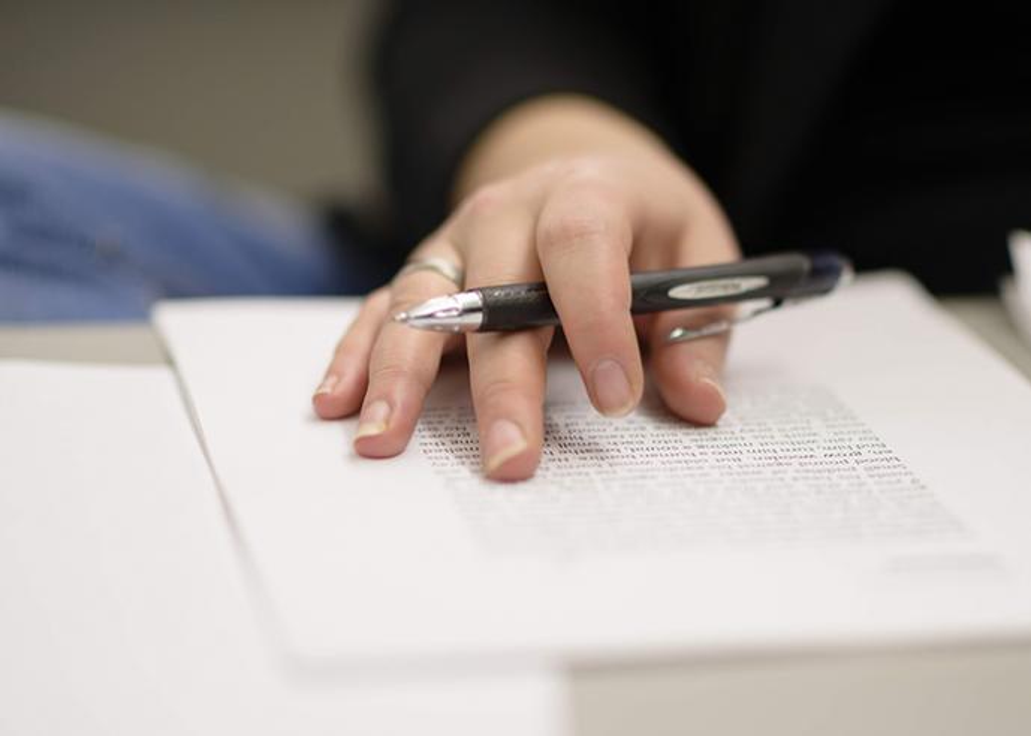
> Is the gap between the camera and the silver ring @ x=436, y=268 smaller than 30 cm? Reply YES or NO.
NO
